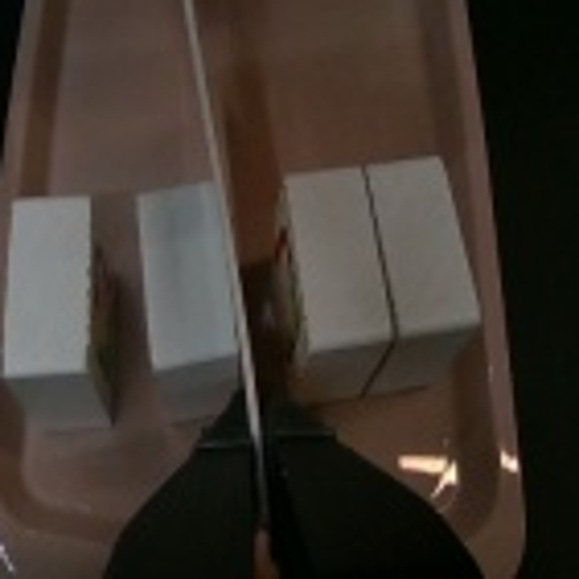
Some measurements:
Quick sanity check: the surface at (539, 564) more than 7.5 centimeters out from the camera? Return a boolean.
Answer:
true
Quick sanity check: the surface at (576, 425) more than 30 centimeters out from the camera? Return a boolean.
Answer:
false
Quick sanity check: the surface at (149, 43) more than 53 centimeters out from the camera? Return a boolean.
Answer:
false
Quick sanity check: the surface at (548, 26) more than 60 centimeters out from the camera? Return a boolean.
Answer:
false
